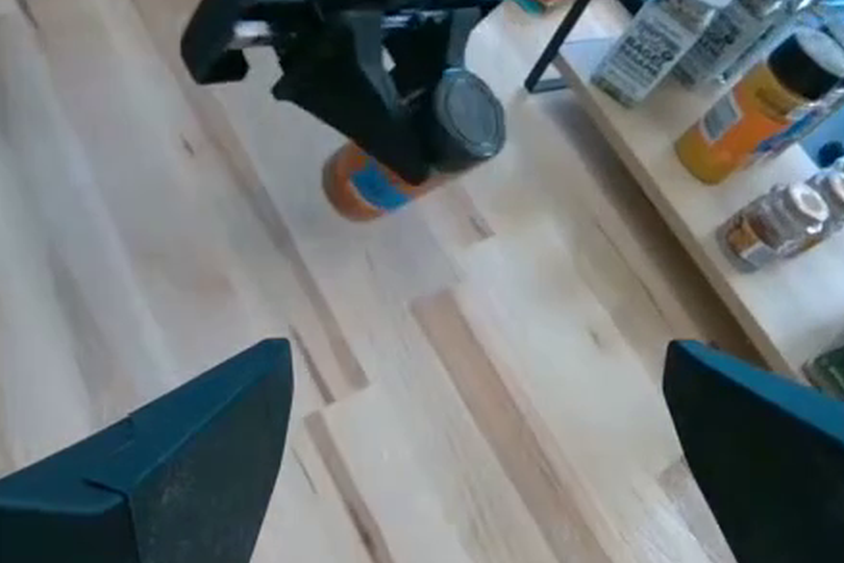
If crop_x is updated from the spice jar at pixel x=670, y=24's center x to the black cap at pixel x=810, y=62's center x, does the crop move toward the right or left? Answer: Right
If a robot misplaced the black cap at pixel x=810, y=62 onto the spice jar's location, which direction in the image fixes it, left or right? Answer: Right
